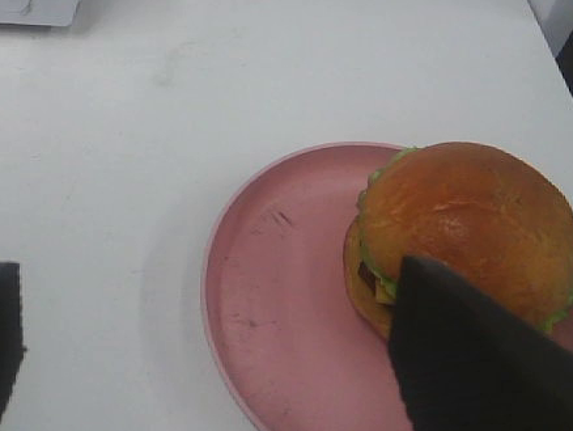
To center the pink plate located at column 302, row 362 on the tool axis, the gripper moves 5.4 cm to the right and 16.5 cm down.
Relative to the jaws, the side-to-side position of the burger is 11.5 cm to the right.
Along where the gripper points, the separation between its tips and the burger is 15.6 cm.
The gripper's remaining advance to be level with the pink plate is 18.1 cm.
